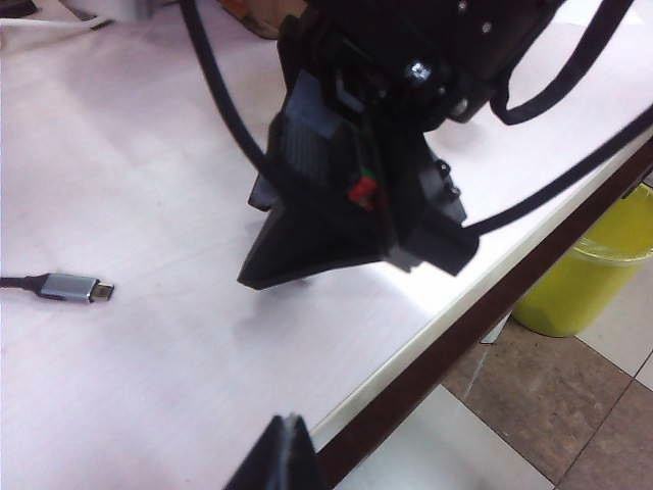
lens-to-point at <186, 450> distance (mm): 161
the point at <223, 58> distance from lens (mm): 337
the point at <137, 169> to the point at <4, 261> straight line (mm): 78
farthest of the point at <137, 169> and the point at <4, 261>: point at <137, 169>
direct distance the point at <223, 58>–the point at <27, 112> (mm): 133
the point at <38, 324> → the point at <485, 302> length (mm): 198
